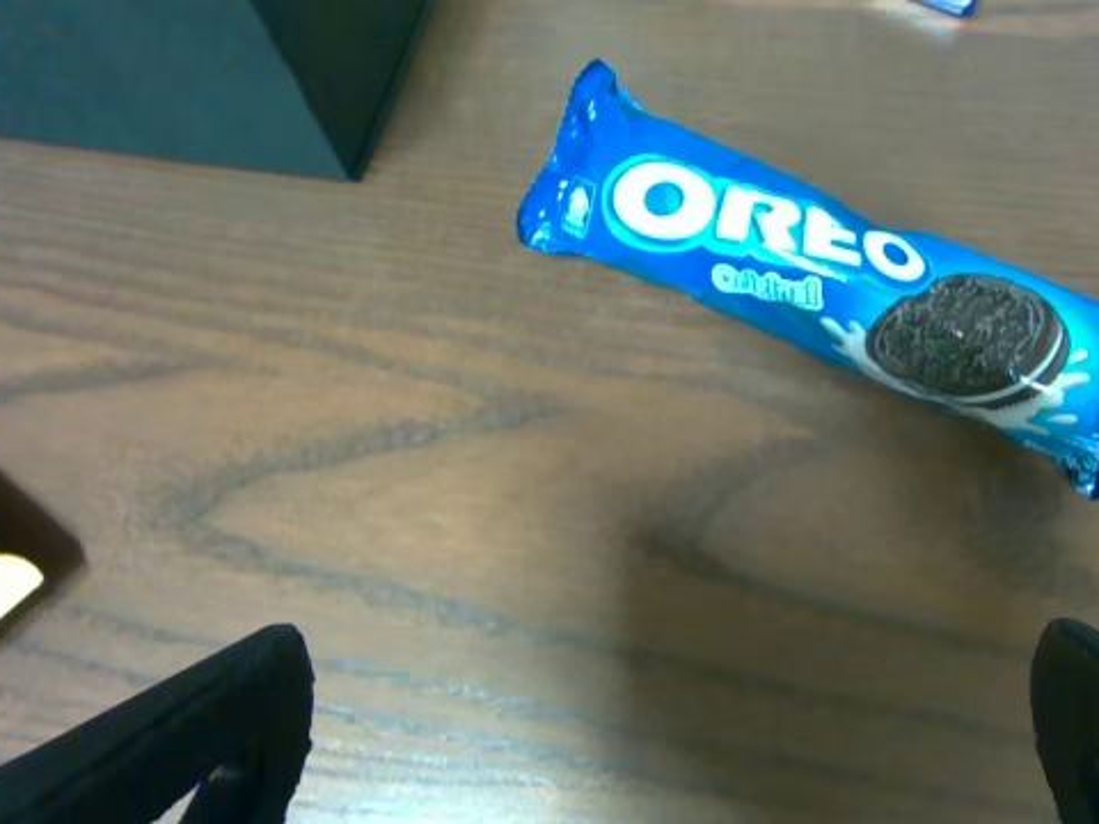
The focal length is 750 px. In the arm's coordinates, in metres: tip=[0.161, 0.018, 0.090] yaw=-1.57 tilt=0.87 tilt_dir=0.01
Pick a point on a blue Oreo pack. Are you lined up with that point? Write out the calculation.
Blue Oreo pack: at (978, 339)
Where the gripper would land, going straight down: (661, 719)
Gap right in the picture ≈ 0.079 m
Gap up in the picture ≈ 0.087 m
Picture right, in the arm's axes = (cos(yaw), sin(yaw)) = (cos(-1.57), sin(-1.57)) = (0.001, -1.000)
Picture up, in the arm's axes = (-sin(yaw), cos(yaw)) = (1.000, 0.001)
Move = gap right × picture right + gap up × picture up = 0.079 × (0.001, -1.000) + 0.087 × (1.000, 0.001) = (0.087, -0.079) m
Goal = tip + move = (0.161, 0.018) + (0.087, -0.079) = (0.248, -0.061) m
Length of the move = √(0.087² + (-0.079)²) = 0.118 m
Lined up (within 0.02 m)? 0.118 ≥ 0.02, so no
